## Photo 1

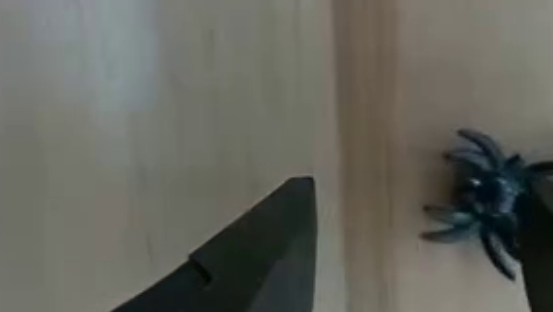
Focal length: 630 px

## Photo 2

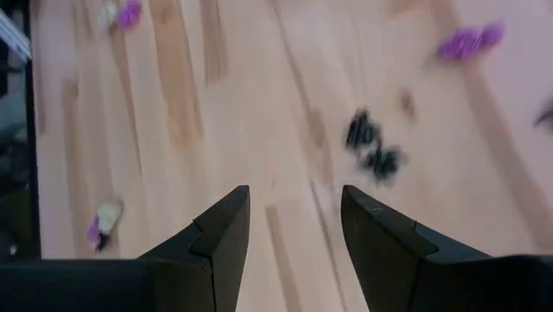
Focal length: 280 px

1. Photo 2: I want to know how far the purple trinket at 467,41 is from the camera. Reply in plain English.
Close to 177 millimeters.
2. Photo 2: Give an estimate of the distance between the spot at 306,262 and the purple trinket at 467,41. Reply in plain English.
About 187 millimeters, straight-line.
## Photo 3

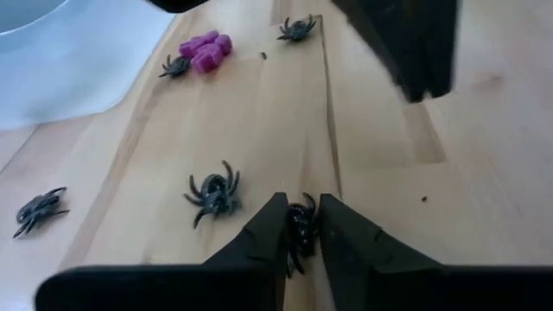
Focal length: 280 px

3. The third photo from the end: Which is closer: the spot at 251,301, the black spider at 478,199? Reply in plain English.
It looks like the spot at 251,301 is nearer.
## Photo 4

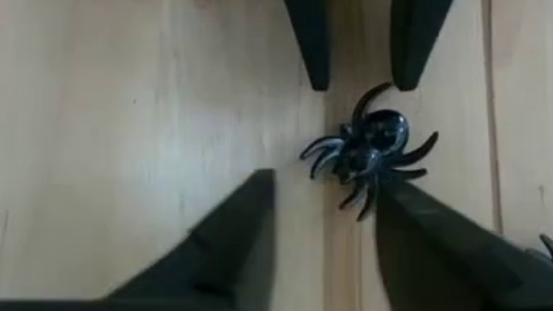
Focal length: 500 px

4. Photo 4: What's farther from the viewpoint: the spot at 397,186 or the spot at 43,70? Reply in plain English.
The spot at 43,70 is the farther one.
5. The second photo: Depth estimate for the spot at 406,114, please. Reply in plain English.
Its depth is about 196 millimeters.
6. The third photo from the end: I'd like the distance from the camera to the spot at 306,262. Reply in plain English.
213 millimeters.
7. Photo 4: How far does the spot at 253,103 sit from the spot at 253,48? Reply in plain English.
It comes to 15 millimeters.
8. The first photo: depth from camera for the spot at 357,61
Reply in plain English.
Roughly 114 millimeters from the viewpoint.
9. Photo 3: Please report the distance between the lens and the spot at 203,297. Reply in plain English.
The camera is 36 millimeters from the spot at 203,297.
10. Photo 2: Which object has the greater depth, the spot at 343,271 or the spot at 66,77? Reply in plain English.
The spot at 66,77, I'd say.
